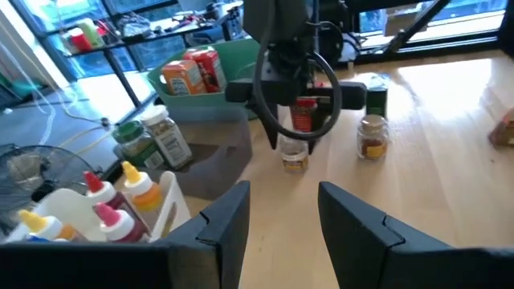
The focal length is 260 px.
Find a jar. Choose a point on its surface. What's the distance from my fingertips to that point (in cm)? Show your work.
Where the fingertips would meet: pixel (283, 192), depth ≈ 11.0 cm
Jar: pixel (372, 132), depth ≈ 35.2 cm
Ahead = object depth - fingertip depth = 35.2 - 11.0 = 24.2 cm
Right of the fingertips ≈ 14.3 cm
Down from the fingertips ≈ -3.9 cm
Distance = √(ahead² + right² + down²) = √(24.2² + 14.3² + (-3.9)²) = 28.4 cm
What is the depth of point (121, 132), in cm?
38.9
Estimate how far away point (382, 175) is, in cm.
35.3
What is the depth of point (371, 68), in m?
0.610
